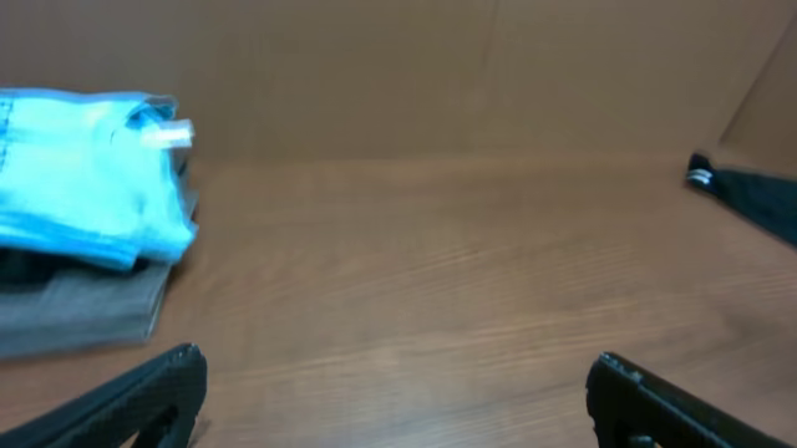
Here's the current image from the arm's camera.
Q: To get my fingers lined up with the T-shirt at pixel (76, 168), which way and how far do I move sideways?
Options: right: 281 millimetres | left: 281 millimetres
A: left: 281 millimetres
Q: The T-shirt at pixel (76, 168) — depth?
Options: 744 millimetres | 347 millimetres
A: 347 millimetres
